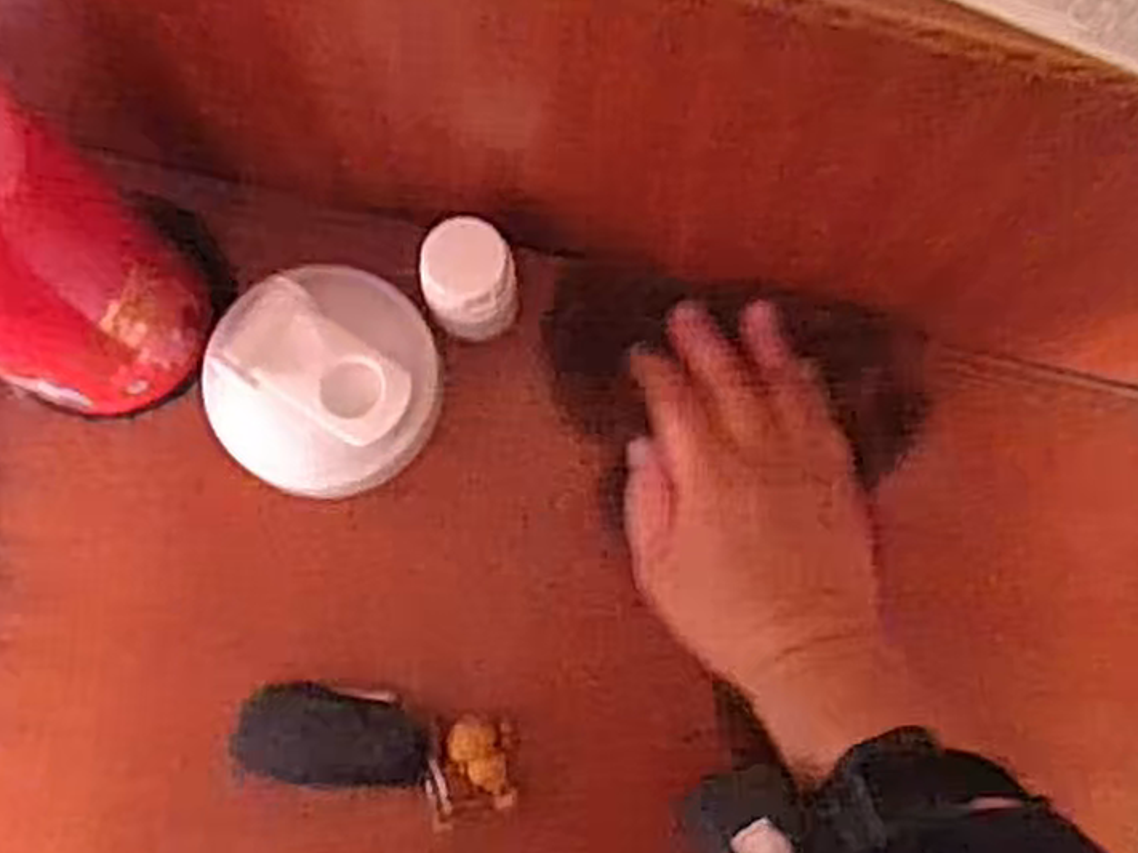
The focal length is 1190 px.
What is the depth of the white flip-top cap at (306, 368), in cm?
46.5
